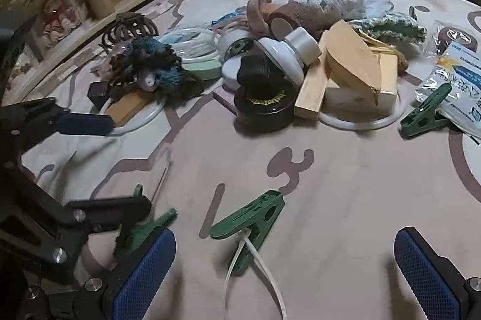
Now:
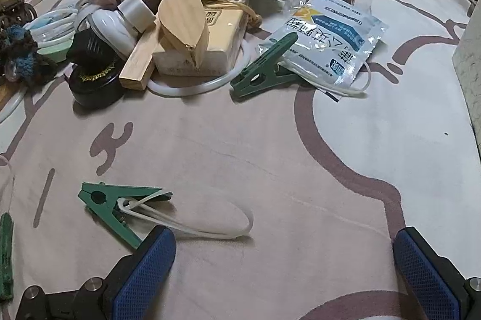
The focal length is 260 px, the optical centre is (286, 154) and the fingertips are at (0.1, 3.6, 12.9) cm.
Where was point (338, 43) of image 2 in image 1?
[476, 92]
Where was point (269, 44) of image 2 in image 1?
[425, 91]
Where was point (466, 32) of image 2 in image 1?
out of view
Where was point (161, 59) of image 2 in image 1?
[332, 94]
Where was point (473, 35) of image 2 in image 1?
out of view
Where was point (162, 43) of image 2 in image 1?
[334, 79]
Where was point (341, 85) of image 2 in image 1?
[480, 130]
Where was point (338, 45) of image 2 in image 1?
[476, 95]
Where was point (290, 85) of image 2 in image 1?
[443, 128]
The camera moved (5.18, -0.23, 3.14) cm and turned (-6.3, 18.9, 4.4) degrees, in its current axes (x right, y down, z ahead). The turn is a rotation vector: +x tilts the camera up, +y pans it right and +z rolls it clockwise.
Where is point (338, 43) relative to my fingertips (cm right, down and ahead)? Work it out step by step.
In image 1: (476, 92)
Lens distortion: too large to triangulate
Depth by eye ~ 16.9 cm
Right of the camera ~ 3.7 cm
Down from the camera ~ -7.9 cm
From the fingertips = (right, down, depth) - fingertips = (3.7, -7.9, 16.9) - (0.1, 3.6, 12.9) = (3.6, -11.5, 4.0) cm
Between the fingers? no
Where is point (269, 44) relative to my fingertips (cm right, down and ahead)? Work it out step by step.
In image 1: (425, 91)
Lens distortion: too large to triangulate
Depth by eye ~ 16.7 cm
Right of the camera ~ -1.2 cm
Down from the camera ~ -7.6 cm
From the fingertips = (right, down, depth) - fingertips = (-1.2, -7.6, 16.7) - (0.1, 3.6, 12.9) = (-1.3, -11.2, 3.8) cm
Between the fingers? no
